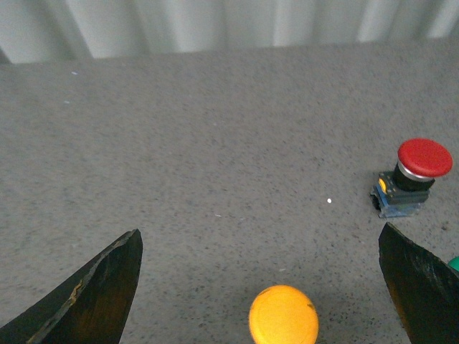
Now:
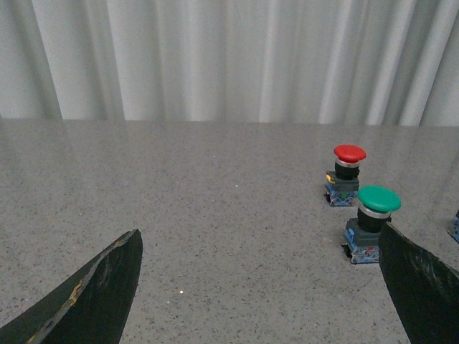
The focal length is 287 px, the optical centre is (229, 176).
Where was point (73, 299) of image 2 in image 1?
on the gripper
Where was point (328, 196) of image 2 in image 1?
[376, 199]
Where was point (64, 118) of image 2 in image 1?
[14, 62]
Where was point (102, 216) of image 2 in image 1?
[74, 257]
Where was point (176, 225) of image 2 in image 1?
[169, 270]
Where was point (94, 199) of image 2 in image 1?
[61, 223]
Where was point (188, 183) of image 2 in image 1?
[183, 183]
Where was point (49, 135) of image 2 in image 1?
out of view
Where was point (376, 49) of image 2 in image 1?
out of view
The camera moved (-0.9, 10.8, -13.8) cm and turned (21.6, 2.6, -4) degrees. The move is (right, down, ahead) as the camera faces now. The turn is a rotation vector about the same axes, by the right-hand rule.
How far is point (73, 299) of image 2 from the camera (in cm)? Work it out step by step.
In image 1: it moves with the camera, so can't triangulate
Estimated depth ≈ 6.5 cm
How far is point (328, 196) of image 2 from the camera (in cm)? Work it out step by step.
In image 1: (376, 199)
Lens distortion: small
Corrected for the turn = (376, 199) rotated by (-21.6, -2.6, 4) degrees = (370, 326)
Parallax in y = 326 - 196 = 130 px
Pixels from centre = 326 - 176 = 150 px
Depth = (focal length · move down - pixels from centre · move ahead) / parallax = (287 · 10.8 - 150 · (-13.8)) / 130 = (3099.6 - (-2070)) / 130 = 5169.6 / 130 = 39.8 cm
